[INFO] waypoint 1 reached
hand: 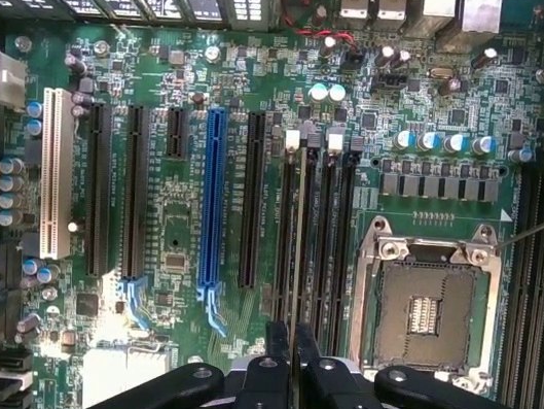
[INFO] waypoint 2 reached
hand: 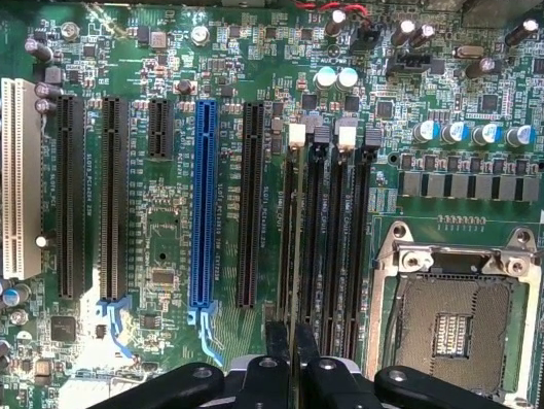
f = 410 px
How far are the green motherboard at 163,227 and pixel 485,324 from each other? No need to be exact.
0.15 metres.

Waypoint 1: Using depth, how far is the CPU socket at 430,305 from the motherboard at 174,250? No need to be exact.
0.14 metres.

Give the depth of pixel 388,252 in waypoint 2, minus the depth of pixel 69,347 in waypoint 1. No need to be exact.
-0.03 metres.

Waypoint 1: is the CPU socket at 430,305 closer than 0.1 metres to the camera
No.

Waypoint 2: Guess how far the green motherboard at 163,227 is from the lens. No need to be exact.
0.18 metres.

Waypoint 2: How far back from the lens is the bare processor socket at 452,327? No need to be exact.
0.19 metres.

